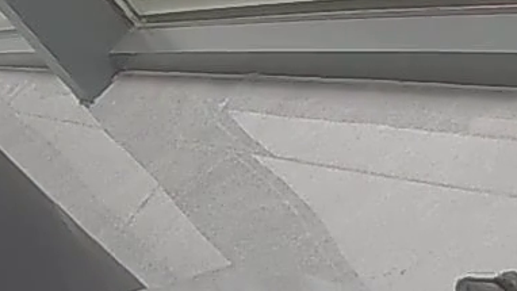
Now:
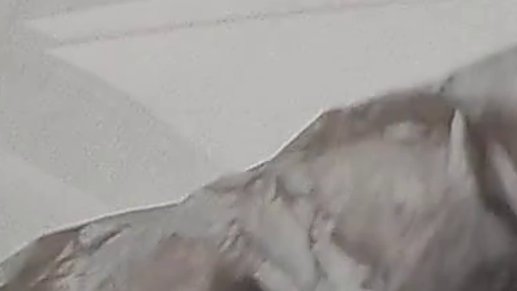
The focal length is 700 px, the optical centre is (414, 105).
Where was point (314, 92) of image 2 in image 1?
[505, 264]
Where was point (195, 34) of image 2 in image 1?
[415, 192]
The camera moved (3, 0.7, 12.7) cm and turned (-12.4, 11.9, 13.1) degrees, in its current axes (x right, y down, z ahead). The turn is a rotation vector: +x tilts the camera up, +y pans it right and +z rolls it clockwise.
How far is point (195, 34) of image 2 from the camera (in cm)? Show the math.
Same point in image 1: (415, 192)
Lens distortion: too large to triangulate
Depth ≈ 47.6 cm
